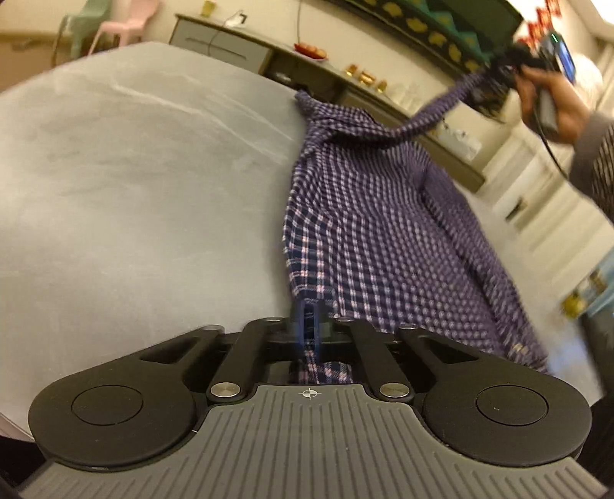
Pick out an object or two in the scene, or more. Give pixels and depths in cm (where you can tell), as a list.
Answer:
- grey bench (134, 173): 20.7 cm
- purple checked shirt (365, 215)

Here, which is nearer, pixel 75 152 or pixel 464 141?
pixel 75 152

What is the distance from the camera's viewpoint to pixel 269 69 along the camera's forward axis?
60.37 inches

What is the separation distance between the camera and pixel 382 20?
136.7 centimetres

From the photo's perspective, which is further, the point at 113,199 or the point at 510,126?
the point at 510,126

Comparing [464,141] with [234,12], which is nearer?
[234,12]

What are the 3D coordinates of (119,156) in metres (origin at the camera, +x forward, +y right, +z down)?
(0.210, -0.173, -0.081)

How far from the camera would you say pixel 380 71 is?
168.3cm

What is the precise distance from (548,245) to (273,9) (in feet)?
8.077

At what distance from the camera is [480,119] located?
1.837 m

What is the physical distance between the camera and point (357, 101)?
60.30 inches

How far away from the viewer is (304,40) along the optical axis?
1555 millimetres

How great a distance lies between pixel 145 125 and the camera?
25.6 cm

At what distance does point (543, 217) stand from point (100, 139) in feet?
7.805

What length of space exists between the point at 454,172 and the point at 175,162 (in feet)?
6.510

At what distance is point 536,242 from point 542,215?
21.5cm

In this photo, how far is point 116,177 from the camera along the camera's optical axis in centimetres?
19.3

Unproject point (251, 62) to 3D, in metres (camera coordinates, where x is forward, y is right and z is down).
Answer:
(1.388, -0.342, -1.046)
